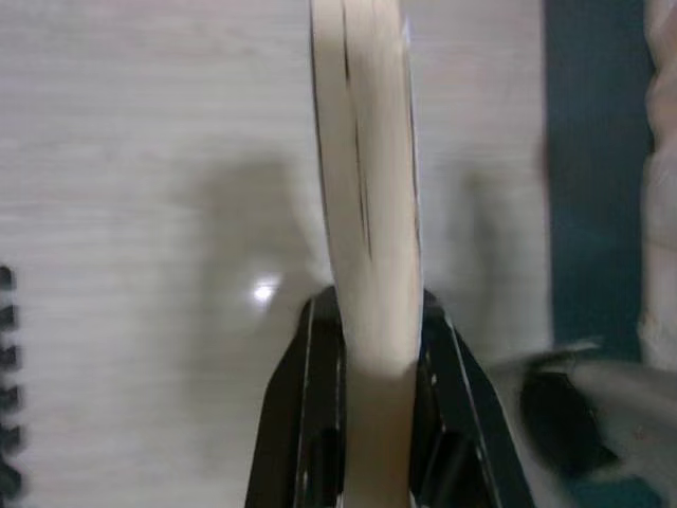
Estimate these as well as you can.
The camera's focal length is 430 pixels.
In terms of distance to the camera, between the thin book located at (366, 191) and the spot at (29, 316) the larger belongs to the spot at (29, 316).
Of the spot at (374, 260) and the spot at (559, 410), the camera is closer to the spot at (374, 260).
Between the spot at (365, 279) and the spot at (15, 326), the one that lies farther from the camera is the spot at (15, 326).
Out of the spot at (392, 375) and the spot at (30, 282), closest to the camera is the spot at (392, 375).
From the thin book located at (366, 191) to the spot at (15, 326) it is 24 inches.
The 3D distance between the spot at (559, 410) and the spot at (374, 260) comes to 13 inches.
